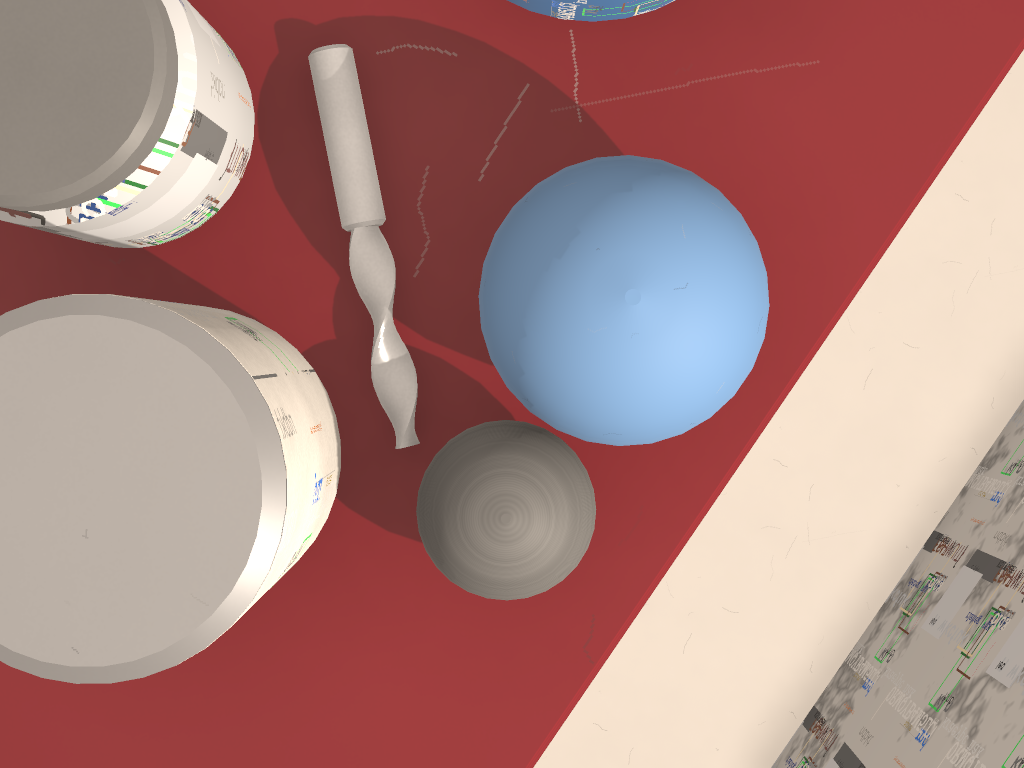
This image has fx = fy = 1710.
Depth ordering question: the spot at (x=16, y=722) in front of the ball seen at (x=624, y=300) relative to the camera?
no
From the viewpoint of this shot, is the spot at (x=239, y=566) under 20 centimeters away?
no
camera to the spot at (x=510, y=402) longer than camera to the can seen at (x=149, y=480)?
yes
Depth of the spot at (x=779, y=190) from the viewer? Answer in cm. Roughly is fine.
43 centimeters
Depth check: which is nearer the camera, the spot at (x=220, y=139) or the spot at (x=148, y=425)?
the spot at (x=148, y=425)
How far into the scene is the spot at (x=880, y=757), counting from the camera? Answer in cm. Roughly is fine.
114 centimeters
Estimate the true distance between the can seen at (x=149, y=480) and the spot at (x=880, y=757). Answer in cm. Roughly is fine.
91 centimeters
